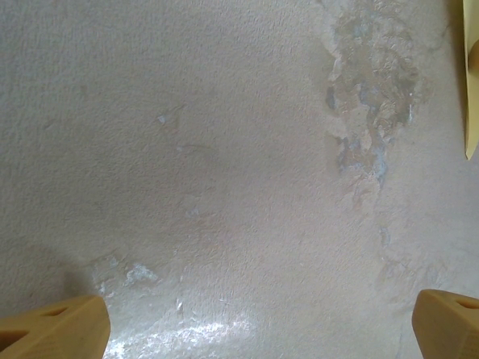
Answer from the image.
From the tips of the fingers, how far is it to the paper plane at (477, 89)?

23.2 centimeters.

